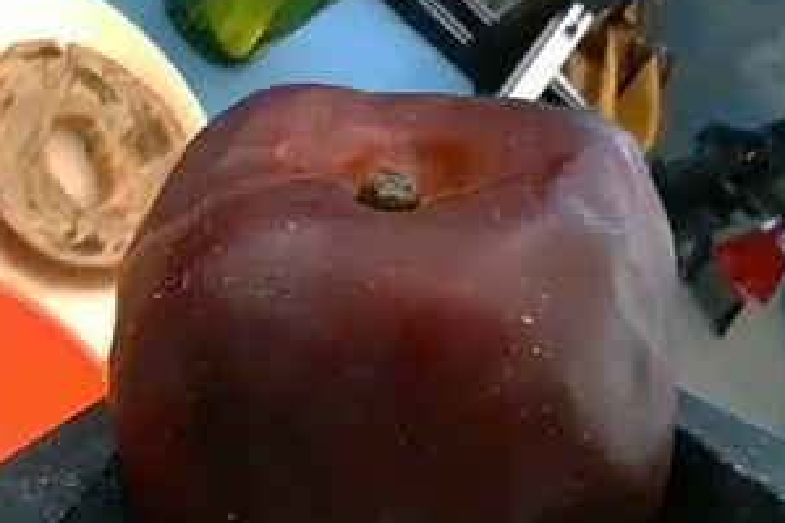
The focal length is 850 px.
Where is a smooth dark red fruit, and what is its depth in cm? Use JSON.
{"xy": [391, 359], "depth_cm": 7.0}
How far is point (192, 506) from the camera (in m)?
0.079
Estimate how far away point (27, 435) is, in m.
0.269
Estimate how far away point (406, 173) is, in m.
0.078
